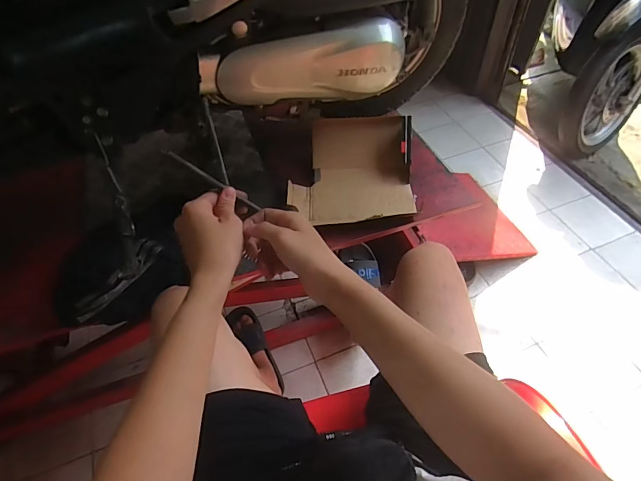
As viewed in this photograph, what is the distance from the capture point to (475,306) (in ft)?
3.86

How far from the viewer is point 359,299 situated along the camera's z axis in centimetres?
38.5

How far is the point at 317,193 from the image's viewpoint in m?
0.83

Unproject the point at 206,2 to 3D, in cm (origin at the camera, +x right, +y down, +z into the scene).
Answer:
(-13.1, -27.4, 45.8)

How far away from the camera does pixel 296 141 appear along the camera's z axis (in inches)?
35.09

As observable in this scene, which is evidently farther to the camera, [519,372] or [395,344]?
[519,372]

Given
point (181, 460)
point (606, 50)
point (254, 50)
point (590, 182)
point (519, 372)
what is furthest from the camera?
point (590, 182)

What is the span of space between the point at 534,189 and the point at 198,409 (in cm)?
140.9

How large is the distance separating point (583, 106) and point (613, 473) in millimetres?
1104

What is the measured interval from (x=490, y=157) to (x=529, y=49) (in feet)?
2.37

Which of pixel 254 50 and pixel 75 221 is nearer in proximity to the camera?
pixel 254 50

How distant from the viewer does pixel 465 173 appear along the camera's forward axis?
1473mm

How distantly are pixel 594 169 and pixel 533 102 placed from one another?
1.752ft

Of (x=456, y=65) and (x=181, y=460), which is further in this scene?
(x=456, y=65)

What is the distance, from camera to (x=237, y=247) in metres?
0.42

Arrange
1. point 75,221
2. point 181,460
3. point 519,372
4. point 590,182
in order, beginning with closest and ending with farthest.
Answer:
1. point 181,460
2. point 75,221
3. point 519,372
4. point 590,182

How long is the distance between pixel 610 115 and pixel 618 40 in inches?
11.67

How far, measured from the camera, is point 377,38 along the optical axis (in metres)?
0.64

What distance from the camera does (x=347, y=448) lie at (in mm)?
463

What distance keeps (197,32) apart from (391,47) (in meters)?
0.32

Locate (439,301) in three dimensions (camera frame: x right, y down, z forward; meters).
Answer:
(0.177, 0.091, 0.591)

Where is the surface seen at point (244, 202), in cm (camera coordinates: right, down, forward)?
(-9.1, -4.5, 47.6)

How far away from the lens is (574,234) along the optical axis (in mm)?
1288
